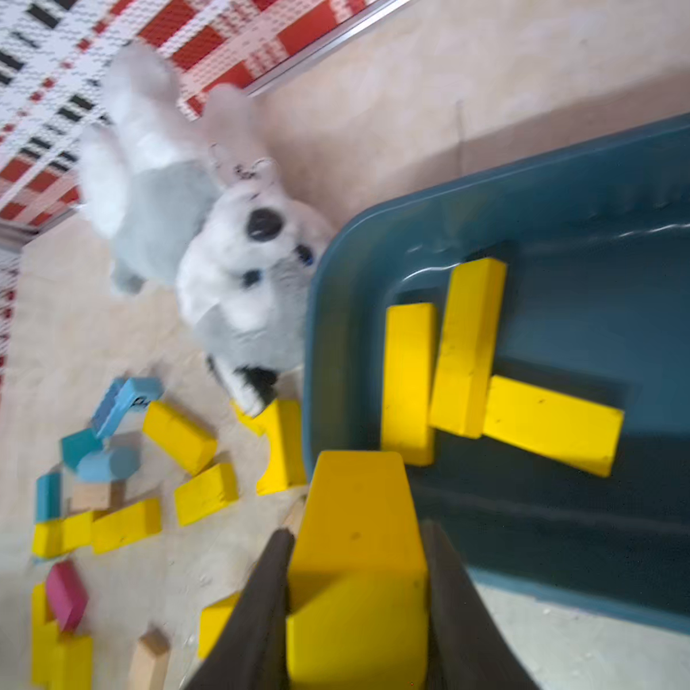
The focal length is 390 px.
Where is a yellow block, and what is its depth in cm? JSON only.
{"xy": [353, 495], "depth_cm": 9.4}
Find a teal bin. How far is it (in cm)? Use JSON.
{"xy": [574, 156], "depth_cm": 15.7}
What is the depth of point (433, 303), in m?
0.248
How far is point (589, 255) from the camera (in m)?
0.204
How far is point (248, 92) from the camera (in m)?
0.434
